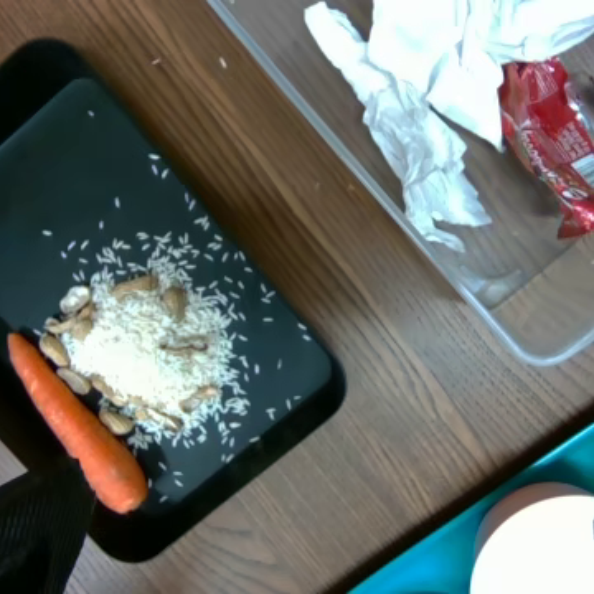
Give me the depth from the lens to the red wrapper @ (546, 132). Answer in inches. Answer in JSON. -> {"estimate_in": 12.2}
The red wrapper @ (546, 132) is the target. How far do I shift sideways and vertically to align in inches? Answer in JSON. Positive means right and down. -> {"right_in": 4.6, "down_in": -0.9}
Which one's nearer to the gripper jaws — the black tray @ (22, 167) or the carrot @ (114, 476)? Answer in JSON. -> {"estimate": "carrot"}
